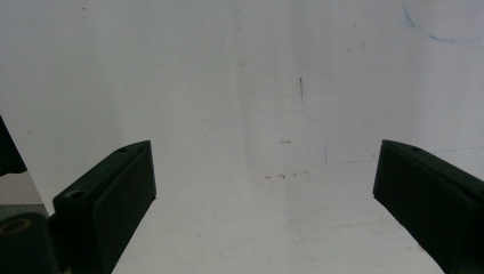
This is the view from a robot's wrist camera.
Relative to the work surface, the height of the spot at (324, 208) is 0 millimeters.
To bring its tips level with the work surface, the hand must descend 67 millimeters.
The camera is 171 millimeters above the work surface.
